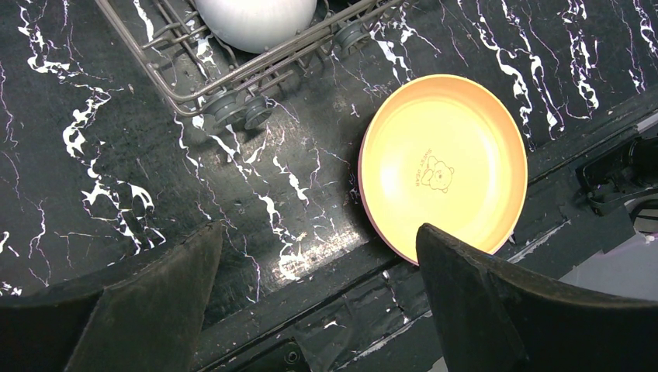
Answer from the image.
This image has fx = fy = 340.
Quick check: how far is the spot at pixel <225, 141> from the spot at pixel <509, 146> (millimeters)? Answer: 306 mm
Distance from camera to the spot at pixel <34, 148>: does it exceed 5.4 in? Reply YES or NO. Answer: YES
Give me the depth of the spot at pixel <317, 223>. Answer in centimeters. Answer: 34.1 cm
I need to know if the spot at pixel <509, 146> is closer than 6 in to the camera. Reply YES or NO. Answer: NO
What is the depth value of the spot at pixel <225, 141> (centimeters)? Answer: 32.5 cm
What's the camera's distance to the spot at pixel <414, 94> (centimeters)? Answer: 34.5 cm
